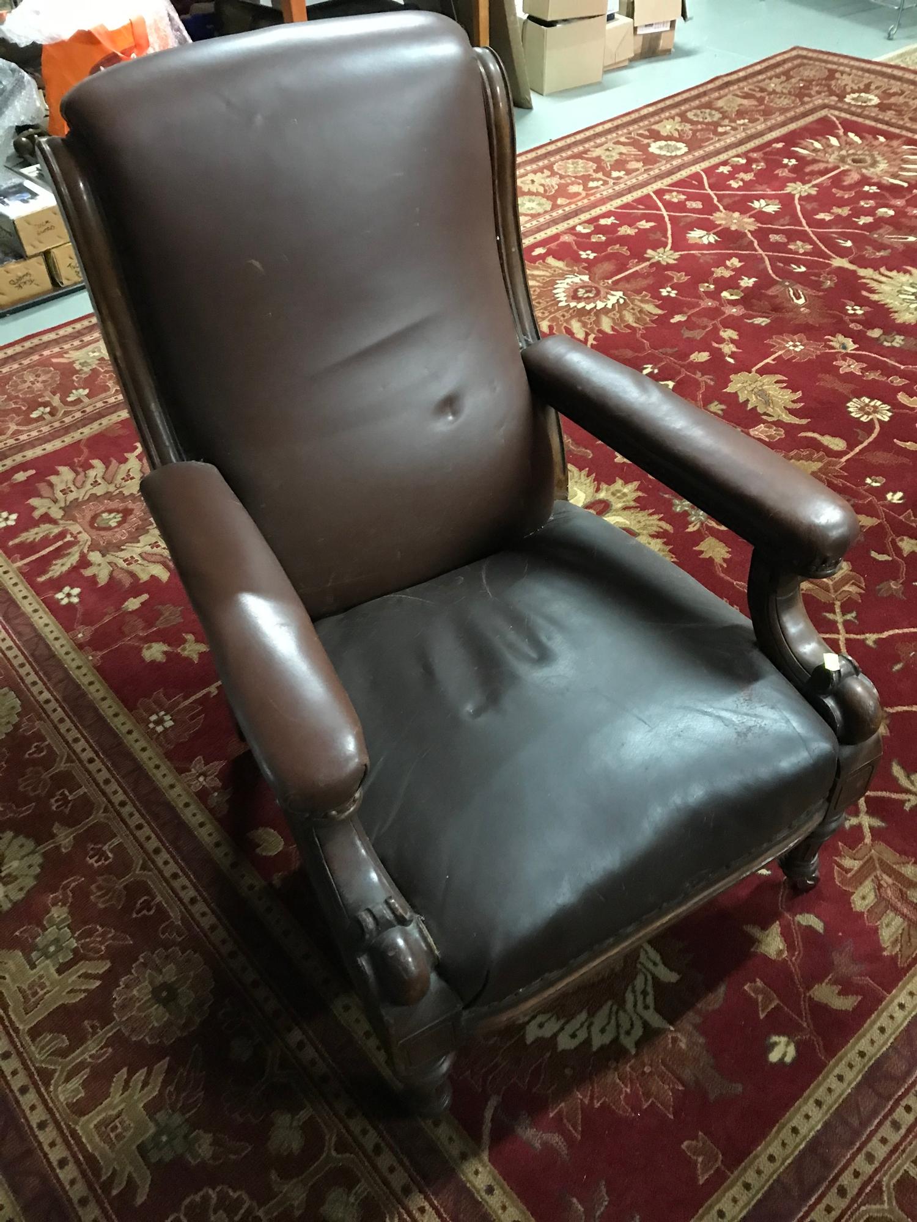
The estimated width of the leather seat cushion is 47cm.
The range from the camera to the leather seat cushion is 133cm.
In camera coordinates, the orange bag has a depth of 279cm.
